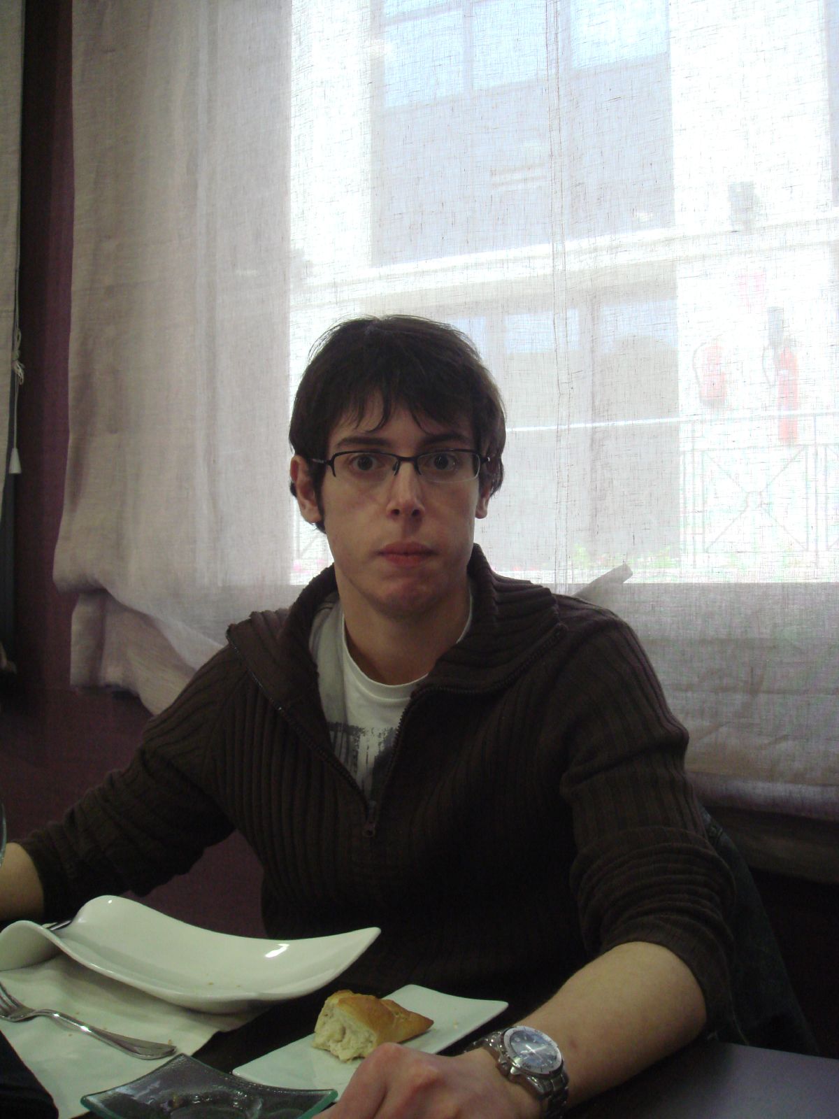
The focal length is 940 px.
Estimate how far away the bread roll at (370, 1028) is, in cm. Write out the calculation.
Endpoints: (321, 1008), (427, 1031)
Physical span ≈ 7.8 cm
Span in the image = √((427 - 321)² + (1031 - 1008)²) = 108 px
Distance from the camera = focal length × physical span / span in the image = 940 × 7.8 / 108 = 67.9 cm
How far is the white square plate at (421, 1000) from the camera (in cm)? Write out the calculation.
Endpoints: (234, 1072), (505, 1004)
Physical span ≈ 19.9 cm
Span in the image = √((505 - 234)² + (1072 - 1004)²) = 279 px
Distance from the camera = focal length × physical span / span in the image = 940 × 19.9 / 279 = 67.0 cm
